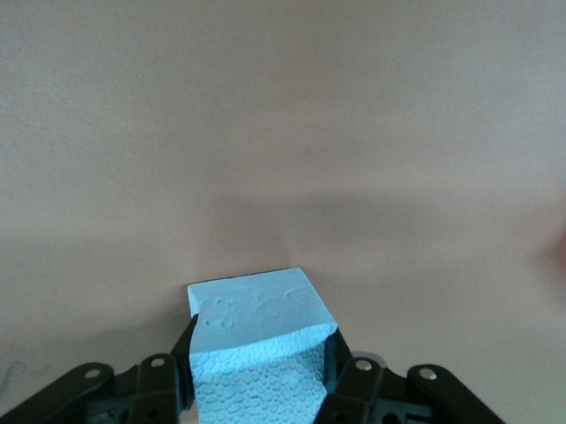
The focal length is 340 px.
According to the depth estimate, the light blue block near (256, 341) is 12.1 centimeters from the camera.
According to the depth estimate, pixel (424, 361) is 22.1 centimeters from the camera.
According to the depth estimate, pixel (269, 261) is 18.5 centimeters from the camera.
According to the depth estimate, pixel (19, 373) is 16.0 centimeters from the camera.
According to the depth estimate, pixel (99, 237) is 16.1 centimeters from the camera.
